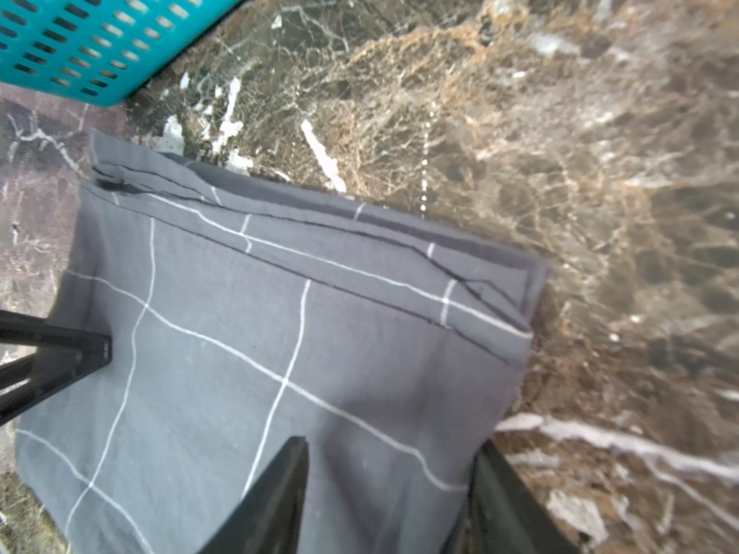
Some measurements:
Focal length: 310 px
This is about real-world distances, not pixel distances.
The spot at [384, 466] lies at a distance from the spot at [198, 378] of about 4 inches.
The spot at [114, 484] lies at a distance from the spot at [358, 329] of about 6 inches.
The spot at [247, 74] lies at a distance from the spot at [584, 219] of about 7 inches.
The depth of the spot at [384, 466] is 4 inches.
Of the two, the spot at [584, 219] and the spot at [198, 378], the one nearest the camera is the spot at [584, 219].
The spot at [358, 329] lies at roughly 4 inches from the camera.
